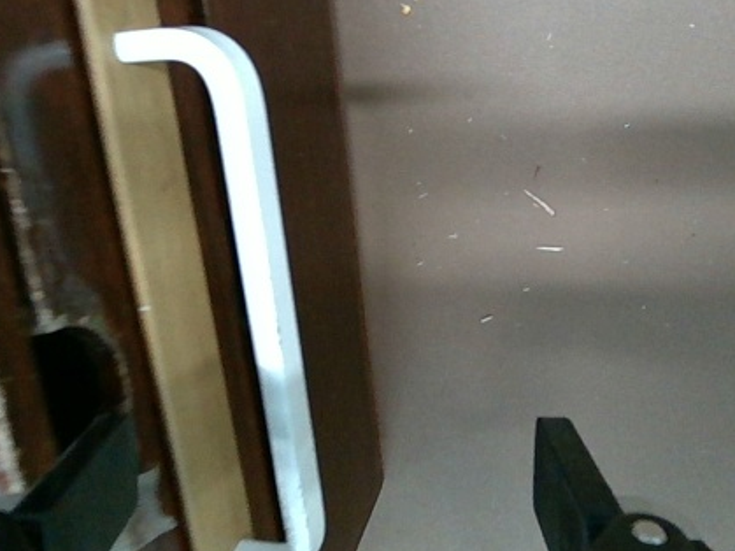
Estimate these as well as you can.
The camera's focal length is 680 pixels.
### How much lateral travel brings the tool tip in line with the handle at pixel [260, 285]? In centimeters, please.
1.9cm left

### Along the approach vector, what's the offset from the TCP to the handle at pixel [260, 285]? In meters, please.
0.012m

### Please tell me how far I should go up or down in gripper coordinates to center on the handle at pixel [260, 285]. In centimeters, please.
3.6cm up

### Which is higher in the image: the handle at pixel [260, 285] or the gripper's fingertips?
the handle at pixel [260, 285]

